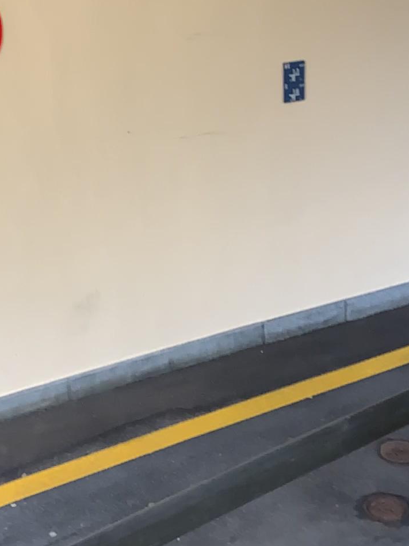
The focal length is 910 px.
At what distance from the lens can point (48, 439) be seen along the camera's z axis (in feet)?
15.4

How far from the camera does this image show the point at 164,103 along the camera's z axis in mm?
4807

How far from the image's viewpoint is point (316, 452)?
43.5 inches

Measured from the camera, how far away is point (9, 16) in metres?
4.24

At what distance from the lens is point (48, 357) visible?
493 cm

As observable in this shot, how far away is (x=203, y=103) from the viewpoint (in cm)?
491

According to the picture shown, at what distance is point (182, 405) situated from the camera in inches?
198

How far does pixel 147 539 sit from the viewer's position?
36.2 inches
